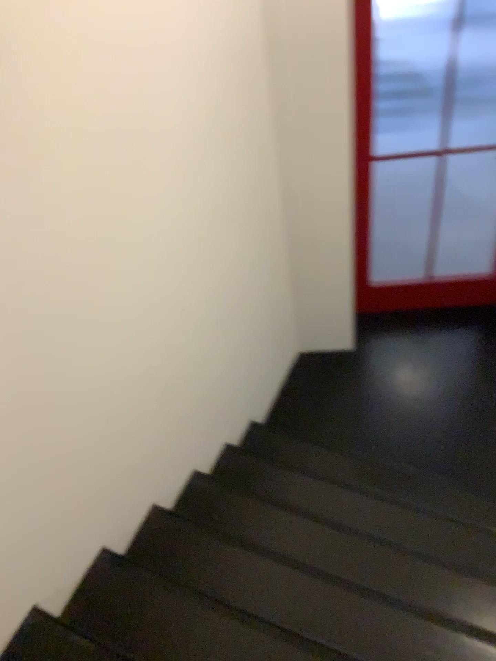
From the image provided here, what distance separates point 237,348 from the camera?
2756 mm

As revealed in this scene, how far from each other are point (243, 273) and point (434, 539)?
1.42 m

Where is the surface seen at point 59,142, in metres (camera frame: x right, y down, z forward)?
(-0.48, -0.47, 1.41)

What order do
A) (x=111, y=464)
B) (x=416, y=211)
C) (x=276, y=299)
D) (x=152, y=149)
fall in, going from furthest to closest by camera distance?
(x=416, y=211)
(x=276, y=299)
(x=111, y=464)
(x=152, y=149)

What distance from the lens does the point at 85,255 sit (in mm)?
1582

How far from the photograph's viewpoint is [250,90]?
232 centimetres

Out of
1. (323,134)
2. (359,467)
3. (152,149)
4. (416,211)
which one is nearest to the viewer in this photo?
(152,149)

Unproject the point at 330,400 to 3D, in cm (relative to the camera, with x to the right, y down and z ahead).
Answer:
(48, 42, 332)

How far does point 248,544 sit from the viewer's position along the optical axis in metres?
2.13

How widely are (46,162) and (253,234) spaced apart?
54.9 inches

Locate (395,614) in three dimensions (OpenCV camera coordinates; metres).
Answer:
(0.48, 0.94, 1.84)

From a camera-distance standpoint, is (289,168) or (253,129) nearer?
(253,129)

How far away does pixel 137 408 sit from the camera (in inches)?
78.9

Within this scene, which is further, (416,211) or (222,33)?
(416,211)

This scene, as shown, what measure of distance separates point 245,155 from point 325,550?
5.44ft

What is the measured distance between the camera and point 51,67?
1338 mm

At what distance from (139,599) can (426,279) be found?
2.96 m

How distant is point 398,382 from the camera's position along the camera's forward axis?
336 centimetres

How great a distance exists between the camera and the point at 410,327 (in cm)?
367

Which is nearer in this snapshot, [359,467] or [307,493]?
[307,493]

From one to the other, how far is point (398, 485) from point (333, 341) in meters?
1.12

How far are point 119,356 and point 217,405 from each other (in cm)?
91

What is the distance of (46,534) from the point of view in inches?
65.8
